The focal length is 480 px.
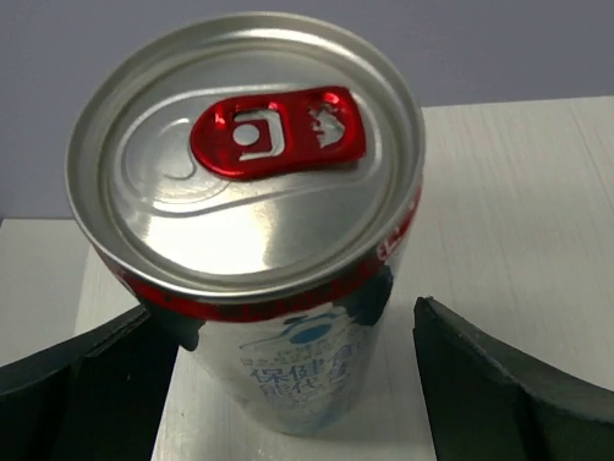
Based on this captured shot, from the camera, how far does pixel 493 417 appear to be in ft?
0.27

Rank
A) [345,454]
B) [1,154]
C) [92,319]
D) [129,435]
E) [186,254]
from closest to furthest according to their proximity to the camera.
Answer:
[186,254] → [129,435] → [345,454] → [92,319] → [1,154]

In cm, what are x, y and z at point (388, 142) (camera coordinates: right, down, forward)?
(1.2, -1.3, 7.1)

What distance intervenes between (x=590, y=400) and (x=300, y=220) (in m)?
0.05

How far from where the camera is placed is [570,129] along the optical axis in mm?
234

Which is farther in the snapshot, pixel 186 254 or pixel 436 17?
pixel 436 17

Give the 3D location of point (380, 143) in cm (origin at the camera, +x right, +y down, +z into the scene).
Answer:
(1.1, -1.3, 7.1)

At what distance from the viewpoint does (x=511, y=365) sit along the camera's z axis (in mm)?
89

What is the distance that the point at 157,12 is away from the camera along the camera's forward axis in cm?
35.8

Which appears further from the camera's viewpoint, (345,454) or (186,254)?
(345,454)

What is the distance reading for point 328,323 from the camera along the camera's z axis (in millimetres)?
75

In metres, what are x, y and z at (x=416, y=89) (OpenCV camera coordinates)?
(0.095, -0.122, 0.419)

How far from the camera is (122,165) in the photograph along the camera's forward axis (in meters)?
0.07

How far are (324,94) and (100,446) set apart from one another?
0.261 ft

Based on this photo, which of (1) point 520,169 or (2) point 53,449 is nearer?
(2) point 53,449

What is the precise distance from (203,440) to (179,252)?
0.433 ft

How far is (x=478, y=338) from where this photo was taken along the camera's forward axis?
0.10 meters

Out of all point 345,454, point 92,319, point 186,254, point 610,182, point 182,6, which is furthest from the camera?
point 182,6

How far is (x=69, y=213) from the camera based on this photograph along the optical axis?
24.13 inches

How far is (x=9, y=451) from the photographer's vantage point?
6.6cm

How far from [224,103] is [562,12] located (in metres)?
0.36
